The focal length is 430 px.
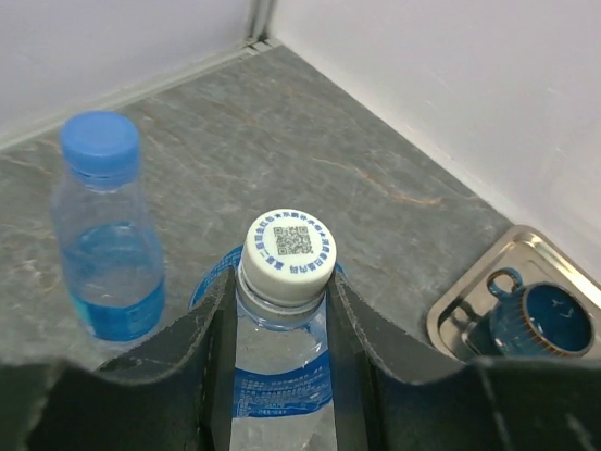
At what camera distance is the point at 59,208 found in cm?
20.6

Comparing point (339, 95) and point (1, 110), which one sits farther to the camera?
point (339, 95)

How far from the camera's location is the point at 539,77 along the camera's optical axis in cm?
49.4

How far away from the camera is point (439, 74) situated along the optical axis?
564mm

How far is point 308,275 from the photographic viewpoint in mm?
129

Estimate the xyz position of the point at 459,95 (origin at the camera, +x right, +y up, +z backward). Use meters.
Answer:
(0.209, 0.172, -0.561)

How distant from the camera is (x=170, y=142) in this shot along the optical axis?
483 mm

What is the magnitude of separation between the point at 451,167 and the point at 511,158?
0.253ft

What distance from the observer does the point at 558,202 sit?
21.74 inches

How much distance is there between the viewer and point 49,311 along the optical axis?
34.2cm

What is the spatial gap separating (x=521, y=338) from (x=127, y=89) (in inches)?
21.00

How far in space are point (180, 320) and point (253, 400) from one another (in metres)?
0.067

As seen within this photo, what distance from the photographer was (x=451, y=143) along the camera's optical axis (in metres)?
0.601

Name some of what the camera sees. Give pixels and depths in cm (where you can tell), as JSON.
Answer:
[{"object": "white cap", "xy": [289, 247], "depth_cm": 13.4}, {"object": "blue cap", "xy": [101, 140], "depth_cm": 18.0}, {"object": "clear blue-labelled bottle", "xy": [275, 385]}]

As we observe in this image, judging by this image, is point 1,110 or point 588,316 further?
point 1,110

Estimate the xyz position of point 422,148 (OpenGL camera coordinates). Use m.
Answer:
(0.175, 0.111, -0.613)

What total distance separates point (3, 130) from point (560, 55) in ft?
2.028

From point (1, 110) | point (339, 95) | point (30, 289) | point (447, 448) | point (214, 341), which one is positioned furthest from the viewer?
point (339, 95)
